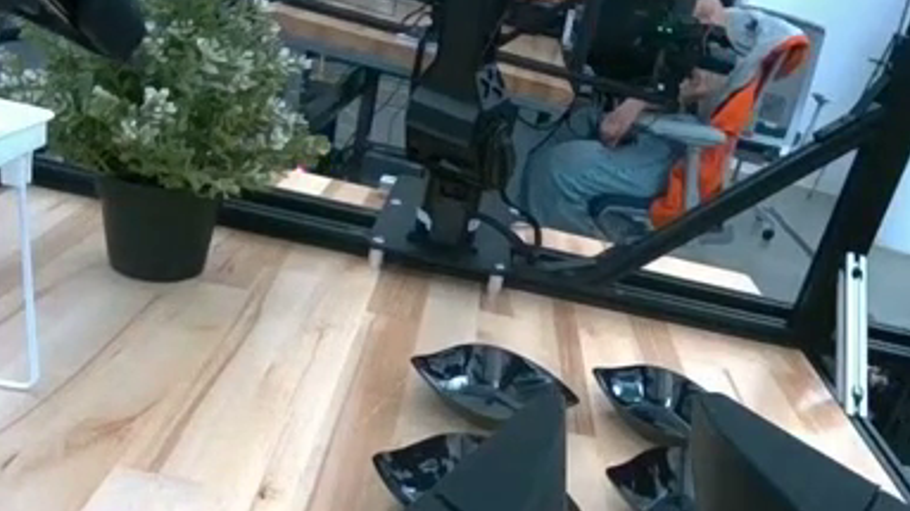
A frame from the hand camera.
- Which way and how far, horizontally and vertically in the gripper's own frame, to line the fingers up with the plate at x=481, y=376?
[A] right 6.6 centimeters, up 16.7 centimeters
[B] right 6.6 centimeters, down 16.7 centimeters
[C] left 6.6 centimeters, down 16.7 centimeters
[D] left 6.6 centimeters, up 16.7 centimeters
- C
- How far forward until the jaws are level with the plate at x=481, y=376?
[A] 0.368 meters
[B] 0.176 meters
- A
